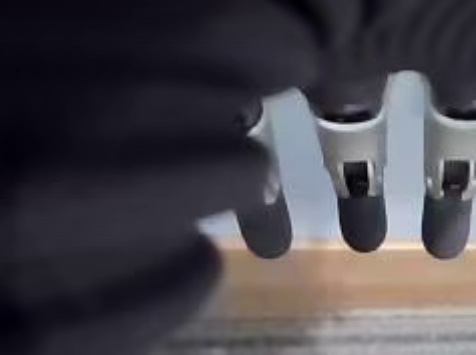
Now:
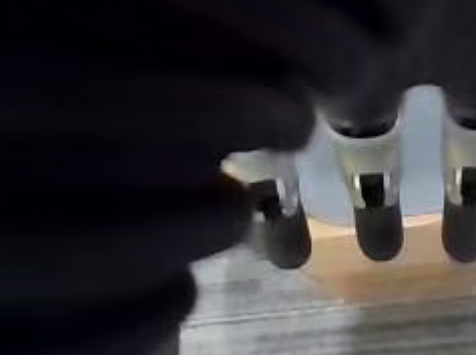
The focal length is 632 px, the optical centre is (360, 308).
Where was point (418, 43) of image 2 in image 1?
on the gripper
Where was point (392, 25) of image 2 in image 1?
on the gripper
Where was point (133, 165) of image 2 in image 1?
on the gripper
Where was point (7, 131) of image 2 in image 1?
on the gripper
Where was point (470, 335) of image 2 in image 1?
out of view
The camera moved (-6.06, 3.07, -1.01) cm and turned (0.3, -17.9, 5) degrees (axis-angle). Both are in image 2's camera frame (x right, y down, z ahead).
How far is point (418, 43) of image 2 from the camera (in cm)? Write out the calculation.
Same point in image 1: it moves with the camera, so can't triangulate
Depth by eye ≈ 8.3 cm
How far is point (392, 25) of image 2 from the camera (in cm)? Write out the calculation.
Same point in image 1: it moves with the camera, so can't triangulate
Depth by eye ≈ 7.3 cm
